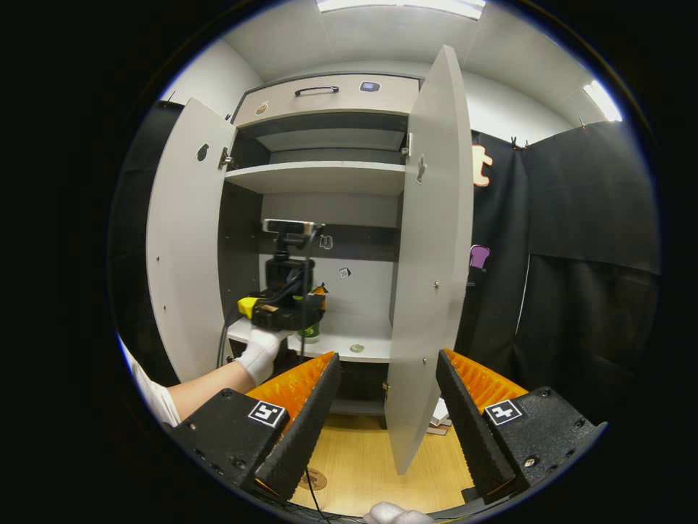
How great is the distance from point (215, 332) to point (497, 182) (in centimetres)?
134.0

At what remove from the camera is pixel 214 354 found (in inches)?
16.24

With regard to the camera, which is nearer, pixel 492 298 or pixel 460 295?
pixel 460 295

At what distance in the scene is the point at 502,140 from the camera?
0.81 meters

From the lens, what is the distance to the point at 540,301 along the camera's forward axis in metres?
0.72

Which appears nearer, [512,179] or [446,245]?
[446,245]

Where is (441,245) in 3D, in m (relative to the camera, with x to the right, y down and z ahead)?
(0.091, -0.020, 0.205)

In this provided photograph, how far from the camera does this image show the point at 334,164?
39.0cm

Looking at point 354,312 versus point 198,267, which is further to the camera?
point 354,312

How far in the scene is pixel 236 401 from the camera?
0.219ft

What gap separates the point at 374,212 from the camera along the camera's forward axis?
636 mm

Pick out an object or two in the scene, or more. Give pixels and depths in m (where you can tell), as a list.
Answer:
- green bottle (310,331)
- small round disc (316,479)
- small round coaster (357,348): 0.468 m
- wooden floor (353,473)
- drawer (324,102)

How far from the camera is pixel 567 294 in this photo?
21.50 inches

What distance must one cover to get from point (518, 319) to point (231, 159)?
1449 millimetres

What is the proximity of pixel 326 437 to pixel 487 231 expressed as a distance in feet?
3.79

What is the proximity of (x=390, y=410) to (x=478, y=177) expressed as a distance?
3.716ft

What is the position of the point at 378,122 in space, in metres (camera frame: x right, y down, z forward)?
(0.052, -0.394, 0.427)

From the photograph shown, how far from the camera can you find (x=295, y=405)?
0.264 feet
